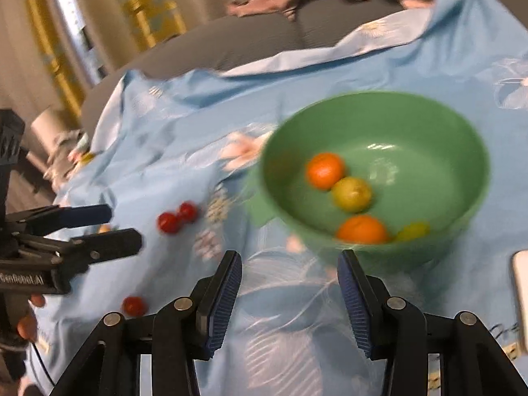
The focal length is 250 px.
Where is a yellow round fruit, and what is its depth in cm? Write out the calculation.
Position in the image: (353, 193)
Edge pixels: (331, 189), (371, 199)
Size in the image = √((371 − 331)² + (199 − 189)²) = 41 px
True size ≈ 3.9 cm
Depth = focal length × true size / size in the image = 250 × 3.9 / 41 = 23.8 cm
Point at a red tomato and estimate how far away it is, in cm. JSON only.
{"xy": [169, 223], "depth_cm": 28.6}
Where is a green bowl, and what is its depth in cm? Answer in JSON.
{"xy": [423, 160], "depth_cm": 25.4}
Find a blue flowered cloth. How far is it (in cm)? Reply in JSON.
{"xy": [289, 374], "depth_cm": 15.1}
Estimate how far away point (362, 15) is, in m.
0.47
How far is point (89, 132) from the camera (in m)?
0.63
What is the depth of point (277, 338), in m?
0.18
